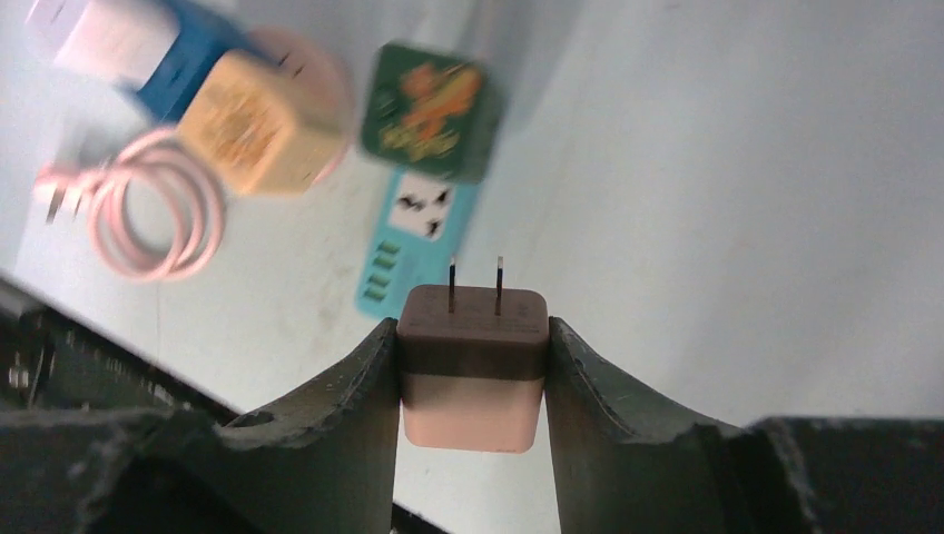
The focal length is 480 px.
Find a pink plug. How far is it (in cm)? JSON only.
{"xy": [473, 373], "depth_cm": 12.6}
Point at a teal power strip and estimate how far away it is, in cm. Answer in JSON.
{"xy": [407, 238], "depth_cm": 29.5}
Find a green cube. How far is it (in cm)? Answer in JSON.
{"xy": [432, 95], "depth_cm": 22.0}
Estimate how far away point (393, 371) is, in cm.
12.0
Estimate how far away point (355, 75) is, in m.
0.32
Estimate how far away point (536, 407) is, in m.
0.13
